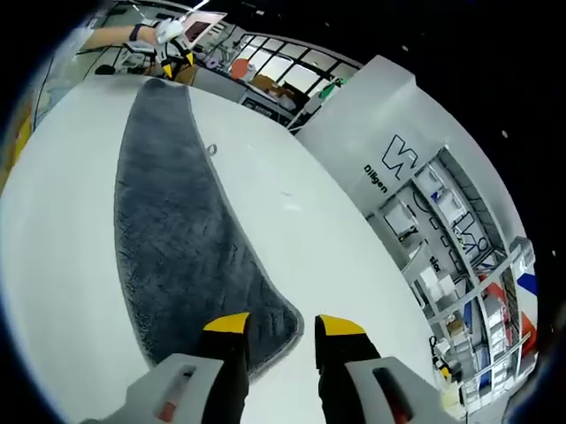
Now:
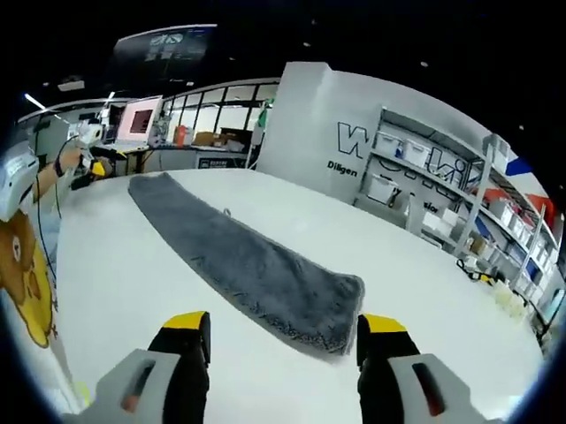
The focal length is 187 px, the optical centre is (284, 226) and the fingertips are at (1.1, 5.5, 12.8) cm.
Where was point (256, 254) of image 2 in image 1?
[193, 210]
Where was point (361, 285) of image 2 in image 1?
[297, 332]
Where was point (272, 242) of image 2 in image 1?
[227, 207]
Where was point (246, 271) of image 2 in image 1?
[159, 225]
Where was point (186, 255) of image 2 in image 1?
[120, 173]
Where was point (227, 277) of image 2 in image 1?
[133, 220]
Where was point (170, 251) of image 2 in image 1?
[114, 161]
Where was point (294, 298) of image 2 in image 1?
[191, 295]
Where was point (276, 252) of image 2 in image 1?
[221, 220]
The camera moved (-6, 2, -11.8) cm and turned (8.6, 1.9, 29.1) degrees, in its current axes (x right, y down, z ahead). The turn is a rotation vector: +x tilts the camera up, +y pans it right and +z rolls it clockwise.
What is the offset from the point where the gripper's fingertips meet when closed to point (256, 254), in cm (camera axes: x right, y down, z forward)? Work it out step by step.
In image 1: (193, 210)
Lens distortion: too large to triangulate
Depth by eye ≈ 32.7 cm
Right of the camera ≈ -4.9 cm
Down from the camera ≈ 5.1 cm
From the fingertips = (right, down, depth) - fingertips = (-4.9, 5.1, 32.7) - (1.1, 5.5, 12.8) = (-6.0, -0.4, 19.9) cm
Would closing now pinch that exact spot? no
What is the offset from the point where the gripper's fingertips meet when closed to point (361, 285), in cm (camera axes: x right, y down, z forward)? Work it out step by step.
In image 1: (297, 332)
Lens distortion: significant, but it mostly cancels in the depth
Corrected for the turn = (297, 332) rotated by (-8.6, -1.9, -29.1) degrees = (354, 350)
Disparity in y = 350 - 285 = 65 px
Pixels from centre = 350 - 226 = 124 px
Depth = (focal length × move down - pixels from centre × move ahead) / disparity = (187 × 2 - 124 × (-11.8)) / 65 = (374 - (-1463.2)) / 65 = 1837.2 / 65 = 28.3 cm
Right of the camera ≈ 12.8 cm
Down from the camera ≈ 10.0 cm
From the fingertips = (right, down, depth) - fingertips = (12.8, 10.0, 28.3) - (1.1, 5.5, 12.8) = (11.7, 4.5, 15.5) cm
Would closing now pinch that exact spot? no
